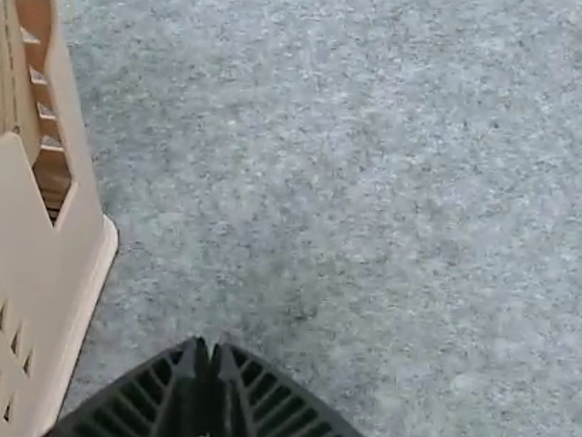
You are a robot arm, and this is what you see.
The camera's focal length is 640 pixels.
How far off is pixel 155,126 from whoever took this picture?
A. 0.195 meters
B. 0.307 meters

B. 0.307 meters

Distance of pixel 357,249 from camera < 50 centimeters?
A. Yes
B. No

A. Yes

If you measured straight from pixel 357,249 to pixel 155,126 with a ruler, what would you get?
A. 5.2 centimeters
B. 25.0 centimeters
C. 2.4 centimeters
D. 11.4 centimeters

D. 11.4 centimeters

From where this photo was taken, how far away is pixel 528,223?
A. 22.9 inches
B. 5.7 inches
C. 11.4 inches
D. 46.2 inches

C. 11.4 inches

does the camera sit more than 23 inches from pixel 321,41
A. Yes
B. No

B. No

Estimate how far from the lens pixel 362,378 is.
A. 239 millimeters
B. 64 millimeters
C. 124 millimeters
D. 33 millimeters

A. 239 millimeters

